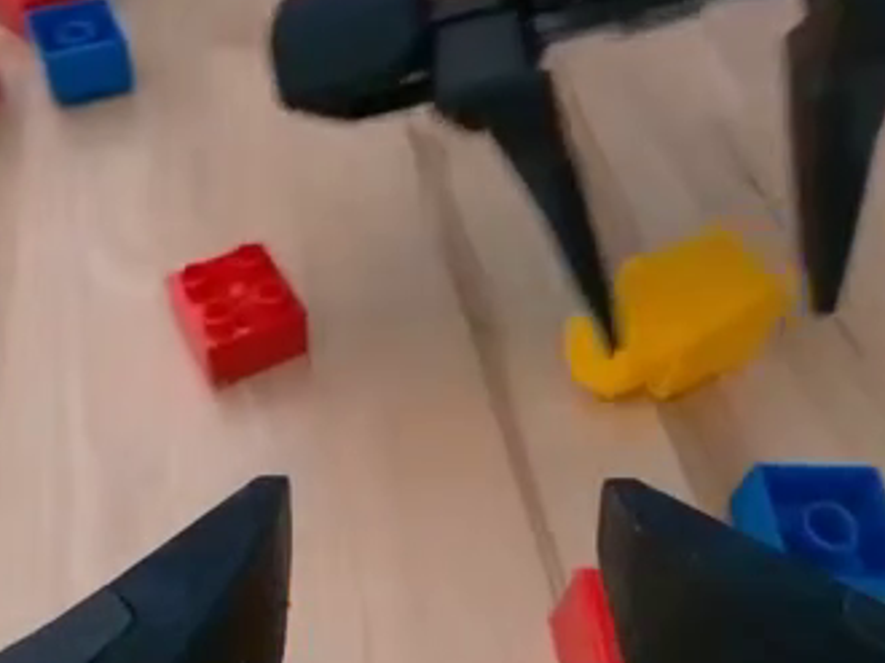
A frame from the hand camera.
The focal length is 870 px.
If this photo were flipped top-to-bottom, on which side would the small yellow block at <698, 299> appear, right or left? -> Right
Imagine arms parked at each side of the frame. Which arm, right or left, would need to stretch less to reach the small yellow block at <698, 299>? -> Right
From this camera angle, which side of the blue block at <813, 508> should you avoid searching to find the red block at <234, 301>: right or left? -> Right
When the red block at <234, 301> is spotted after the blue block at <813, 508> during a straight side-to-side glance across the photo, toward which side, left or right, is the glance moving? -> Left
